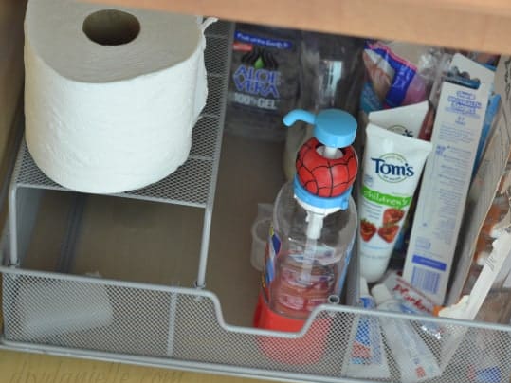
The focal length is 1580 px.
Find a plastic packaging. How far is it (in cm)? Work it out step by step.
Pixel: (447, 181)
Edge pixels: (422, 291), (473, 62)
Size in pixels = √((473 - 422)² + (291 - 62)²) = 235 px
Physical size ≈ 19.5 cm
Distance = focal length × physical size / size in pixels = 1580 × 19.5 / 235 = 131.1 cm
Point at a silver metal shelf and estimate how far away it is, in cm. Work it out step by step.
Pixel: (173, 185)
Edge pixels: (10, 246), (225, 109)
Size in pixels = √((225 - 10)² + (246 - 109)²) = 255 px
Physical size ≈ 20.1 cm
Distance = focal length × physical size / size in pixels = 1580 × 20.1 / 255 = 124.5 cm
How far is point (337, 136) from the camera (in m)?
1.195
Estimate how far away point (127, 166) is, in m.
1.179
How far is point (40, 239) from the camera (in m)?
1.340
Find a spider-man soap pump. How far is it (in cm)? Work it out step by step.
Pixel: (312, 225)
Edge pixels: (287, 329), (338, 111)
Size in pixels = √((338 - 287)² + (329 - 111)²) = 224 px
Physical size ≈ 17.9 cm
Distance = focal length × physical size / size in pixels = 1580 × 17.9 / 224 = 126.3 cm
